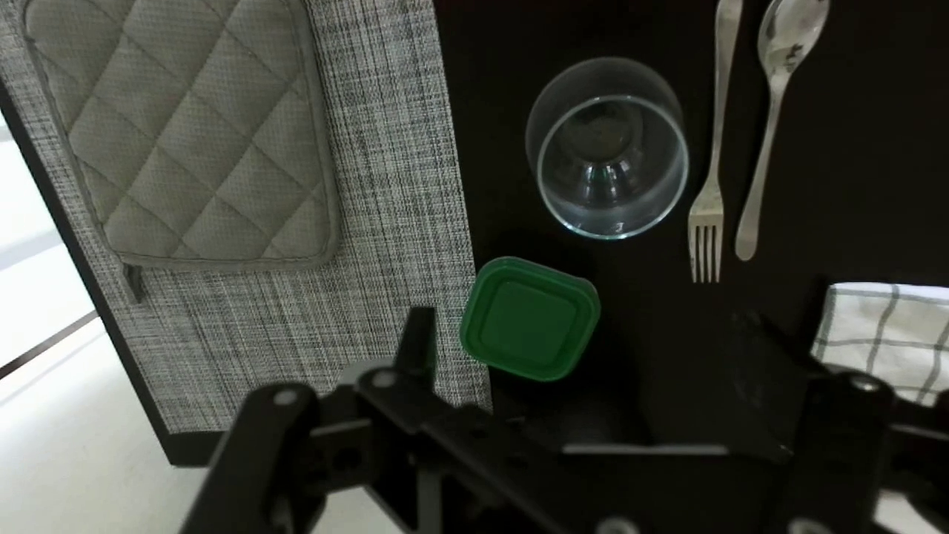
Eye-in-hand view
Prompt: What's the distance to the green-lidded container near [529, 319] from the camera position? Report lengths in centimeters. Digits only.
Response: 38.9

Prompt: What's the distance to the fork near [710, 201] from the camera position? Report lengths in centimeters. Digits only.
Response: 36.5

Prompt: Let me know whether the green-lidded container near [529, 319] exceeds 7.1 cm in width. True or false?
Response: True

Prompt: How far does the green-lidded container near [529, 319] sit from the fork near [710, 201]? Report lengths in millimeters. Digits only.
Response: 146

